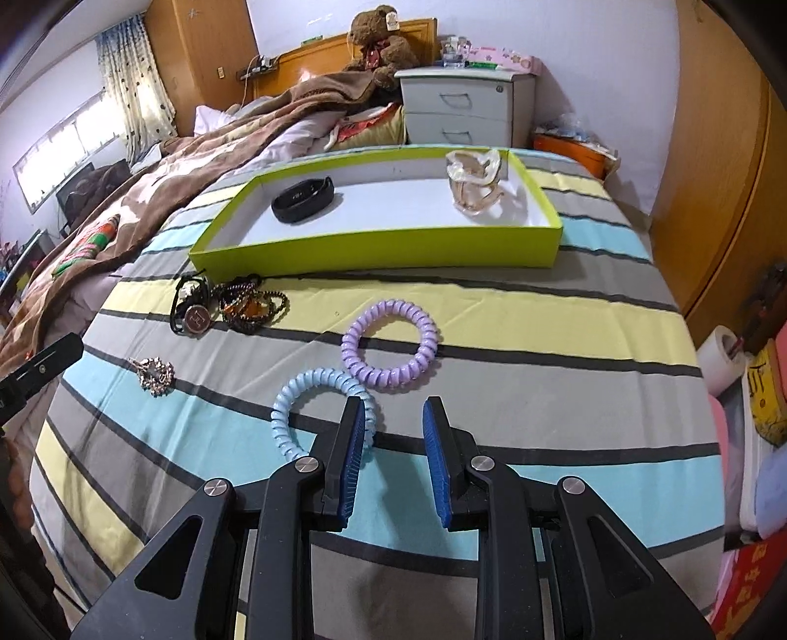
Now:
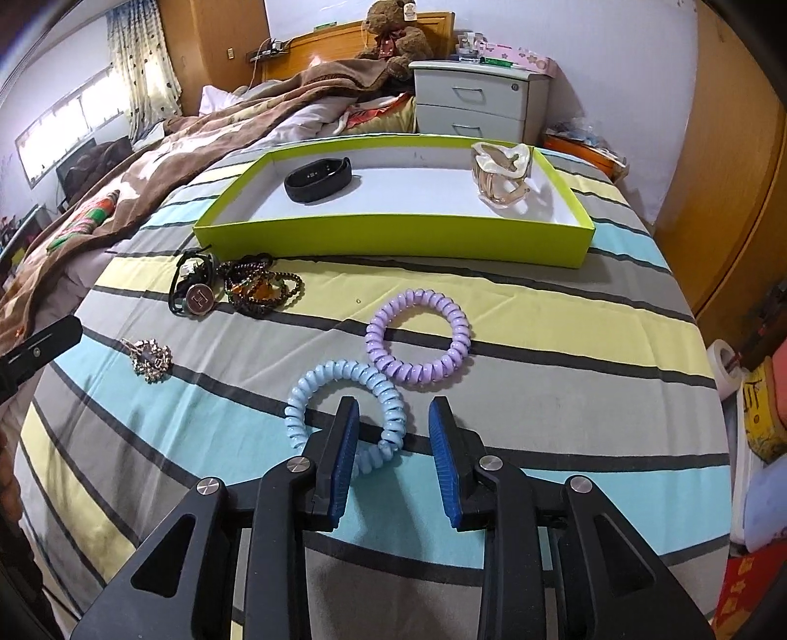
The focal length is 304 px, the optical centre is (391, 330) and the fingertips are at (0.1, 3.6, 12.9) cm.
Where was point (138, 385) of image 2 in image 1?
[145, 399]
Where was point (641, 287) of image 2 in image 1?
[617, 280]
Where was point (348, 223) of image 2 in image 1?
[329, 242]
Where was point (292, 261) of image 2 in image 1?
[279, 280]
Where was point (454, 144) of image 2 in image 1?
[431, 154]
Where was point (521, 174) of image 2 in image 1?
[491, 179]
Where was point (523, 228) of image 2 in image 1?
[489, 233]
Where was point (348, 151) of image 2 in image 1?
[332, 169]
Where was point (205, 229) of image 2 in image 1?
[199, 254]
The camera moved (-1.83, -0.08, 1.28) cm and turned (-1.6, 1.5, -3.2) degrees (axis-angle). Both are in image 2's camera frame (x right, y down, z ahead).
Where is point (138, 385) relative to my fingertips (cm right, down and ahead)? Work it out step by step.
Match in image 1: (145, 399)
Lens distortion: too large to triangulate
Depth by eye ≈ 14.1 cm
Right of the camera ≈ -16.1 cm
Down from the camera ≈ 3.5 cm
Offset = (right, down, depth) − fingertips = (-16.1, 3.5, 14.1) − (0.1, 3.6, 12.9) = (-16.2, -0.1, 1.2) cm
Between the fingers? no
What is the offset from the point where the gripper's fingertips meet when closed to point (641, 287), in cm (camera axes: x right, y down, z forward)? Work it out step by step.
Match in image 1: (617, 280)
Lens distortion: too large to triangulate
Depth by eye ≈ 15.9 cm
Right of the camera ≈ 17.7 cm
Down from the camera ≈ -3.1 cm
Offset = (right, down, depth) − fingertips = (17.7, -3.1, 15.9) − (0.1, 3.6, 12.9) = (17.6, -6.7, 3.0) cm
Between the fingers? no
